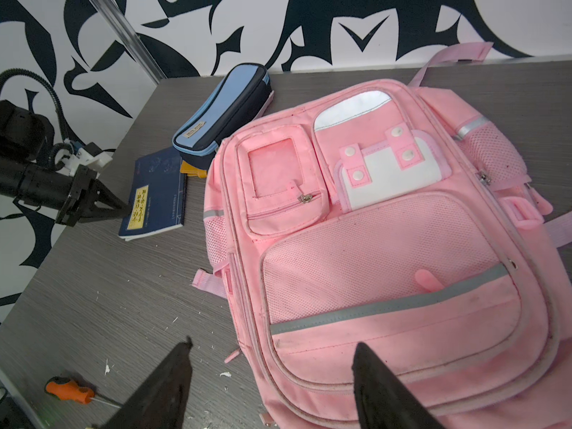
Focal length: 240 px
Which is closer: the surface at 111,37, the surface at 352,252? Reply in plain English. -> Between the surface at 111,37 and the surface at 352,252, the lens is nearest to the surface at 352,252.
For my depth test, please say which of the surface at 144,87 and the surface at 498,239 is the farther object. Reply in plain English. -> Seen from the camera, of the surface at 144,87 and the surface at 498,239 the further one is the surface at 144,87.
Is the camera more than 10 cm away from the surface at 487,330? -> yes
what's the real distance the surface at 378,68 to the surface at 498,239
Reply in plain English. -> The distance separating the surface at 378,68 and the surface at 498,239 is roughly 38.0 cm.
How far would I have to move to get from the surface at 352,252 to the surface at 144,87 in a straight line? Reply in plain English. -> distance from the surface at 352,252 to the surface at 144,87 is roughly 76.8 cm
